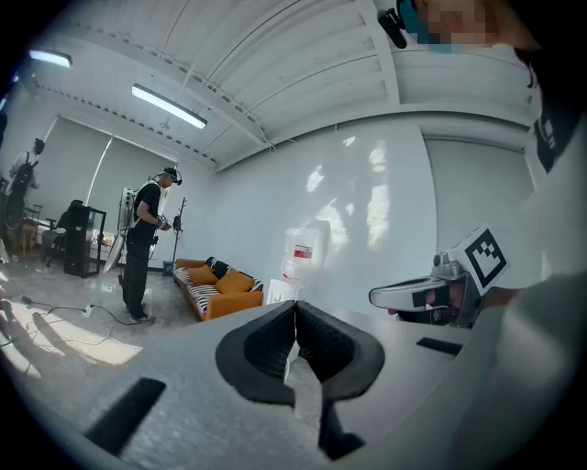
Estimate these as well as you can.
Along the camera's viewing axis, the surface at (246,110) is 1.55 m out.
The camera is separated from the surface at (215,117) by 1.66 m.
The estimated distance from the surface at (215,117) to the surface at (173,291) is 2.96 m.
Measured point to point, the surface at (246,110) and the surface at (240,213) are 1.62 m apart.
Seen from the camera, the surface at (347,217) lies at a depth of 1.27 m.
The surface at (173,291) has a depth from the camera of 1.81 m.
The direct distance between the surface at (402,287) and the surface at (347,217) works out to 1.20 m.
